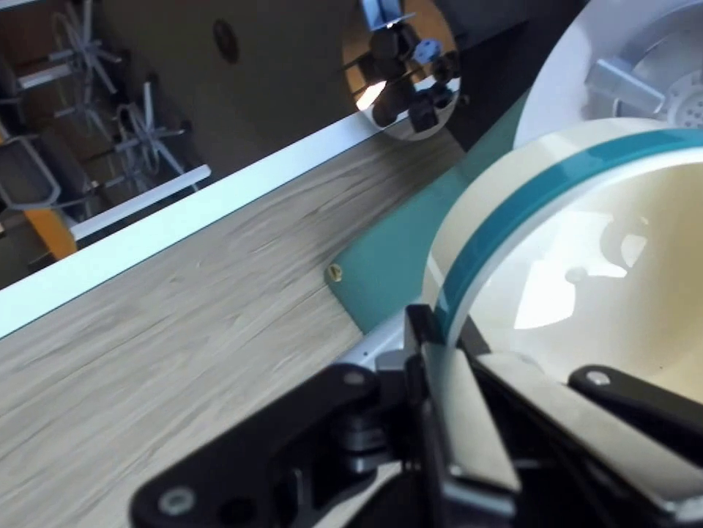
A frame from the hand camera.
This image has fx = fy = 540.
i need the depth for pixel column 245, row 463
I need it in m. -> about 0.086 m
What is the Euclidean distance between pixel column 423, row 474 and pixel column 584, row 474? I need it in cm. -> about 2.6 cm
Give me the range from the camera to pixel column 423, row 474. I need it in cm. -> about 9.3 cm
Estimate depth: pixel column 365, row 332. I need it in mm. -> about 1595 mm
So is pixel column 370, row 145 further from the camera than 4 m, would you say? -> no
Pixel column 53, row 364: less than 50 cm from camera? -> no
